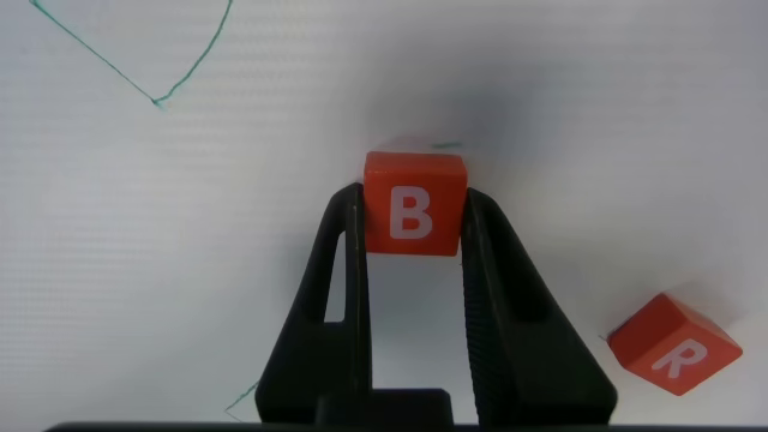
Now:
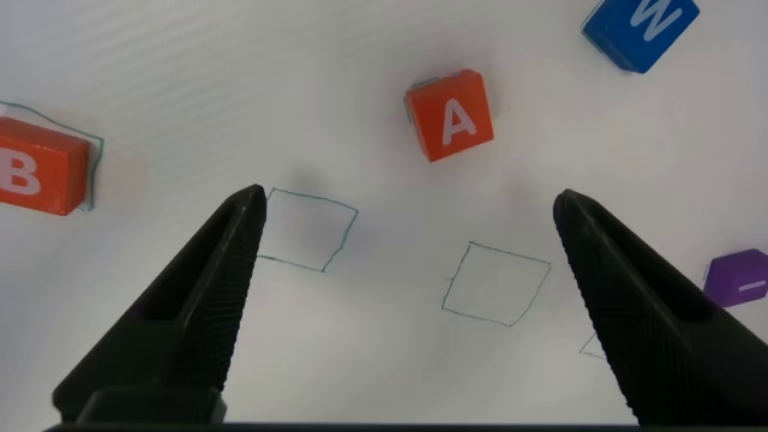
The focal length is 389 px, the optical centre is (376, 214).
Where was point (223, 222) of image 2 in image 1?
on the gripper
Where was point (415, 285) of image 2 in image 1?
out of view
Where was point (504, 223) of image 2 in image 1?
out of view
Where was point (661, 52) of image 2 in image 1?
out of view
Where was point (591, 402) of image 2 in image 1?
out of view
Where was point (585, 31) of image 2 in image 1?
out of view
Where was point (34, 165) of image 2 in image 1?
out of view
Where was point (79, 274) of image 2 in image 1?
out of view
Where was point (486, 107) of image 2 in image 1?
out of view
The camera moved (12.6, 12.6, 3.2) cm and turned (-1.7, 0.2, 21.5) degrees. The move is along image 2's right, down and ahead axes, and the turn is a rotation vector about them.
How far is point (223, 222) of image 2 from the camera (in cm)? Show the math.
In image 1: it moves with the camera, so can't triangulate
Estimated depth: about 10.3 cm
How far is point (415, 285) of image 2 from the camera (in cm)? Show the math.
In image 1: out of view, so can't triangulate
Estimated depth: about 21.8 cm
